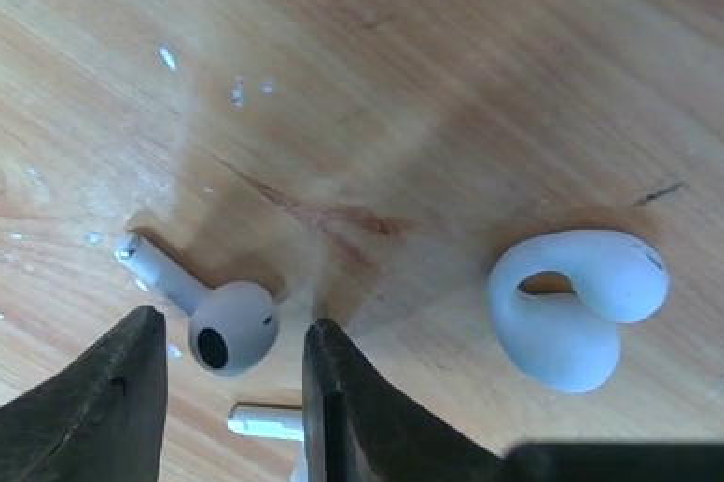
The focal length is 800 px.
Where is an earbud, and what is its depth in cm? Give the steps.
Location: (555, 326)
Opposite edges: (507, 251), (618, 331)
Size in the image = √((618 - 507)² + (331 - 251)²) = 137 px
True size ≈ 2.0 cm
Depth = focal length × true size / size in the image = 800 × 2.0 / 137 = 11.7 cm
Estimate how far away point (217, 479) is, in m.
0.210
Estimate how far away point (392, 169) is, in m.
0.117
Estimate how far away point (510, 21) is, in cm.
9.6
